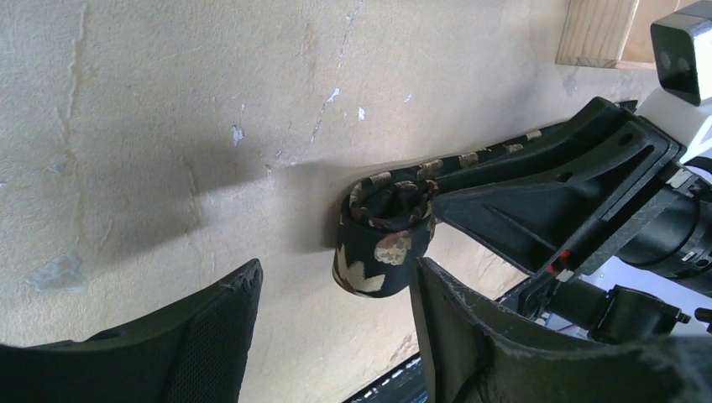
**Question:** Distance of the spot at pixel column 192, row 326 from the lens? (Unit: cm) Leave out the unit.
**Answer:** 8.3

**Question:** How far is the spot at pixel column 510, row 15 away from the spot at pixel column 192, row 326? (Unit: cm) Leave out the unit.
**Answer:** 28.0

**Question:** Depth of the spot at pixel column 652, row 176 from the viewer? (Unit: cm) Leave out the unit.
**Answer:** 18.4

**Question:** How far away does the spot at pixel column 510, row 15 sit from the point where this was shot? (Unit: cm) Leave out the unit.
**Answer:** 25.6

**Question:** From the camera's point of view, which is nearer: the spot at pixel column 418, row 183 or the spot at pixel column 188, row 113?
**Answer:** spot at pixel column 188, row 113

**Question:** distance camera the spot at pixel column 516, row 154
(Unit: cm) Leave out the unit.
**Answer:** 23.3

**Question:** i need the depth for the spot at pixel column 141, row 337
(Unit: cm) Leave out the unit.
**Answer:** 7.1

